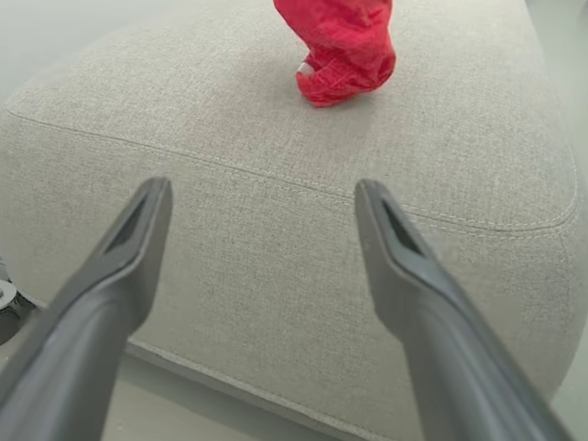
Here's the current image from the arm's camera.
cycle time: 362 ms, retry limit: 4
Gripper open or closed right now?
Open
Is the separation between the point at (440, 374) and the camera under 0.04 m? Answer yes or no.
no
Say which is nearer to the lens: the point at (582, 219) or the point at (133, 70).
the point at (582, 219)
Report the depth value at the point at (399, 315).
0.091 m
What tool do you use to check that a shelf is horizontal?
A spirit level
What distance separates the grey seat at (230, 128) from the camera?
0.365 m
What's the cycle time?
The cycle time is 362 ms.
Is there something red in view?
Yes, near the top
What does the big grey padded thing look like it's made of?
Woven fabric upholstery
